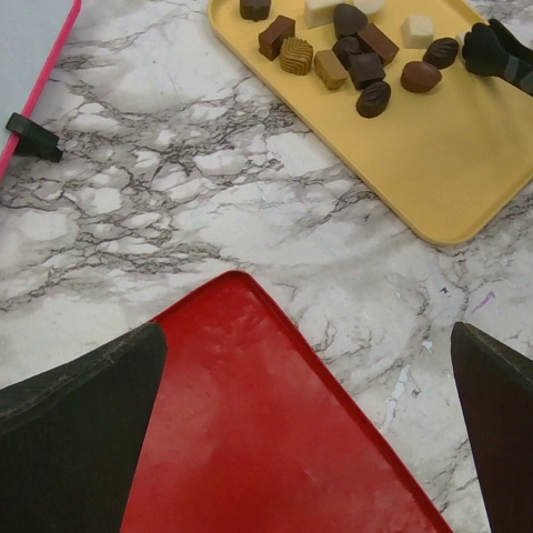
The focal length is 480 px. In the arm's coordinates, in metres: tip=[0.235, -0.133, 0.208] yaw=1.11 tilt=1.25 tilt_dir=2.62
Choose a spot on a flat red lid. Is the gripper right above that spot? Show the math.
Flat red lid: pixel (265, 433)
Spot straight below the gripper: (269, 402)
Gap right in the picture ~ -0.001 m
Gap up in the picture ~ -0.020 m
Picture right, in the arm's axes = (cos(yaw), sin(yaw)) = (cos(1.11), sin(1.11)) = (0.445, 0.896)
Picture up, in the arm's axes = (-sin(yaw), cos(yaw)) = (-0.896, 0.445)
Move = gap right * picture right + gap up * picture up = -0.001 * (0.445, 0.896) + (-0.020) * (-0.896, 0.445) = (0.017, -0.010) m
New position = tip + move = (0.235, -0.133) + (0.017, -0.010) = (0.252, -0.143) m
Distance to move = sqrt(0.017**2 + (-0.010)**2) = 0.01972 m
Lined up (within 0.02 m)? 0.01972 < 0.02, so yes
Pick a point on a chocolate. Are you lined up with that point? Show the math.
Chocolate: pixel (356, 62)
Spot straight below the gripper: (269, 402)
Gap right in the picture ~ 0.063 m
Gap up in the picture ~ 0.282 m
Picture right, in the arm's axes = (cos(yaw), sin(yaw)) = (cos(1.11), sin(1.11)) = (0.445, 0.896)
Picture up, in the arm's axes = (-sin(yaw), cos(yaw)) = (-0.896, 0.445)
Move = gap right * picture right + gap up * picture up = 0.063 * (0.445, 0.896) + 0.282 * (-0.896, 0.445) = (-0.225, 0.182) m
New position = tip + move = (0.235, -0.133) + (-0.225, 0.182) = (0.010, 0.049) m
Distance to move = sqrt((-0.225)**2 + 0.182**2) = 0.289 m
Lined up (within 0.02 m)? 0.289 >= 0.02, so no
